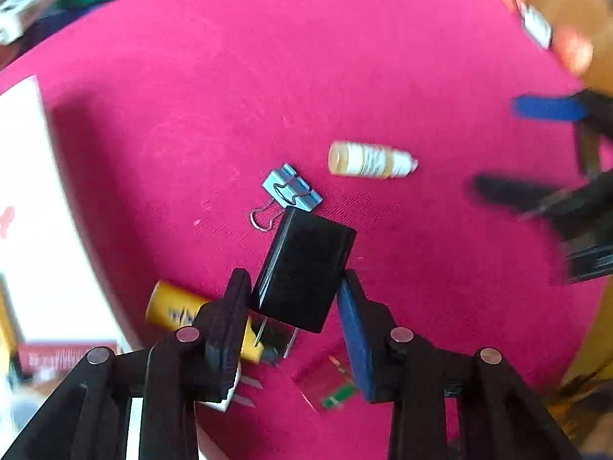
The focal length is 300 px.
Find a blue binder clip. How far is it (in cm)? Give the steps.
Location: (291, 187)
Edge pixels: (254, 227), (303, 180)
Span in the image = √((303 − 254)² + (227 − 180)²) = 68 px
Real span ≈ 4.1 cm
Distance from the camera = focal length × real span ÷ span in the image = 300 × 4.1 ÷ 68 = 18.1 cm
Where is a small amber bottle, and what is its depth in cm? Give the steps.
Location: (370, 161)
Edge pixels: (371, 178), (374, 145)
Span in the image = √((374 − 371)² + (178 − 145)²) = 33 px
Real span ≈ 2.2 cm
Distance from the camera = focal length × real span ÷ span in the image = 300 × 2.2 ÷ 33 = 20.0 cm
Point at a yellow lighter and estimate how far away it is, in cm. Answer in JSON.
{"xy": [178, 308], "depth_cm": 15.2}
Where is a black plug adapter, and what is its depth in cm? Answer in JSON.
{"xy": [304, 268], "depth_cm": 11.4}
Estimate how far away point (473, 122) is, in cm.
23.0
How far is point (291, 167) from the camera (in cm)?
19.0
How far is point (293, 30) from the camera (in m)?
0.226
